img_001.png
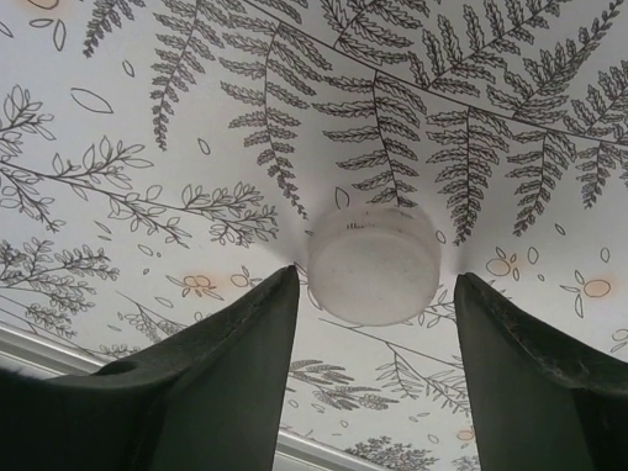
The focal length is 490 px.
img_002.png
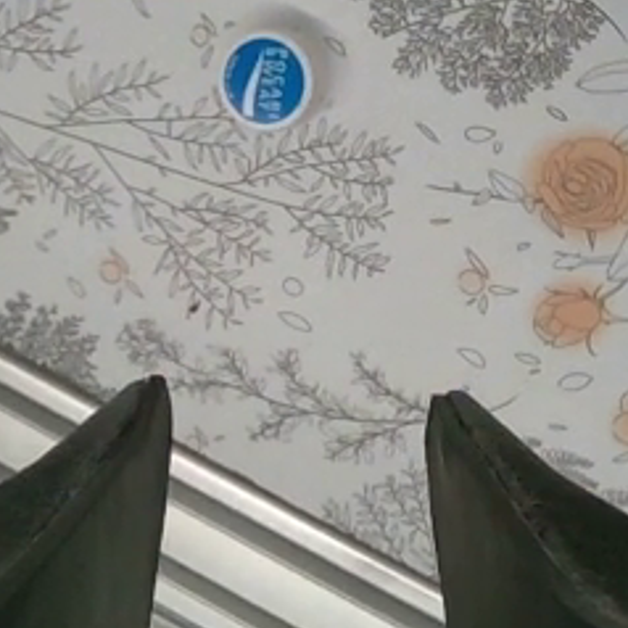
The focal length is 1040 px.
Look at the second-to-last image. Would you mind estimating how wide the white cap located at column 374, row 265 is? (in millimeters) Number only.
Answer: 40
